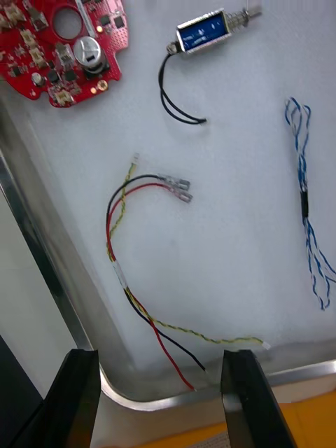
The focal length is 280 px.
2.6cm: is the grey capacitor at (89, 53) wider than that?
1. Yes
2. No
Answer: 2
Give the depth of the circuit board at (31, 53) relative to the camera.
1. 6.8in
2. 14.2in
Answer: 1
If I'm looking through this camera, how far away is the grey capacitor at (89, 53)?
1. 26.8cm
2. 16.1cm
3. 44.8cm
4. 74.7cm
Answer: 2
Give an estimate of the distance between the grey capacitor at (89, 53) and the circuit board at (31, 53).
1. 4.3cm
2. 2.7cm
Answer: 1
